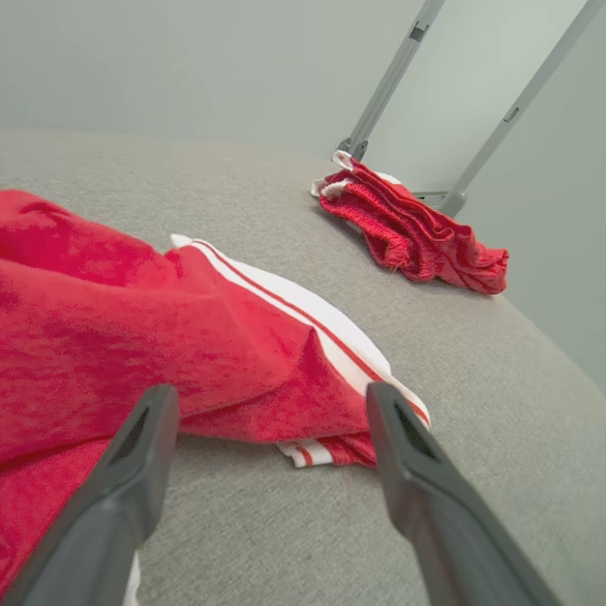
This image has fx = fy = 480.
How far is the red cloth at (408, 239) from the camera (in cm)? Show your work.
Physical span ~ 5.6 cm
Edges: (391, 268), (429, 207)
Span in pixels = sqrt((429 - 391)**2 + (268 - 207)**2) = 72 px
Distance = focal length * physical span / span in pixels = 480 * 5.6 / 72 = 37.3 cm
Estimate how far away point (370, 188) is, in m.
0.41
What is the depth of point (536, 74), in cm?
109.1
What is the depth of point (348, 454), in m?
0.22
